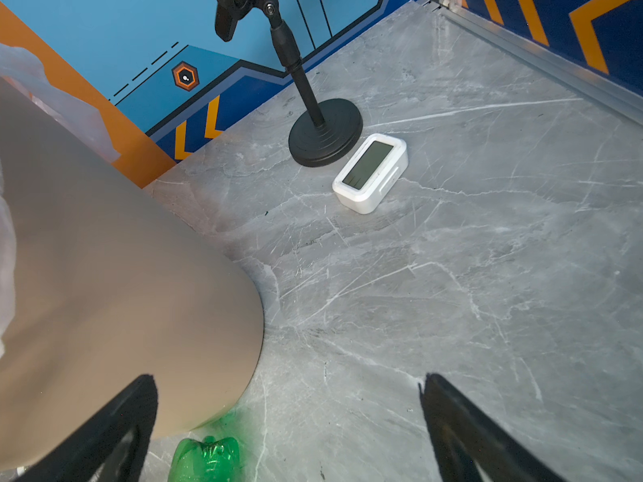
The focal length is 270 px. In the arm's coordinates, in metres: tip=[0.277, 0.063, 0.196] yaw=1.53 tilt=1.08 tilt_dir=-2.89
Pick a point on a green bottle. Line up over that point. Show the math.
Green bottle: pixel (207, 460)
Spot straight below the gripper: (384, 398)
Gap right in the image ≈ -0.150 m
Gap up in the image ≈ -0.044 m
Image right, in the arm's axes = (cos(yaw), sin(yaw)) = (cos(1.53), sin(1.53)) = (0.041, 0.999)
Image up, in the arm's axes = (-sin(yaw), cos(yaw)) = (-0.999, 0.041)
Move = gap right × image right + gap up × image up = -0.150 × (0.041, 0.999) + (-0.044) × (-0.999, 0.041) = (0.038, -0.152) m
New position = tip + move = (0.277, 0.063) + (0.038, -0.152) = (0.315, -0.089) m
Distance to move = √(0.038² + (-0.152)²) = 0.157 m
Already lined up (within 0.02 m)? 0.157 ≥ 0.02, so no
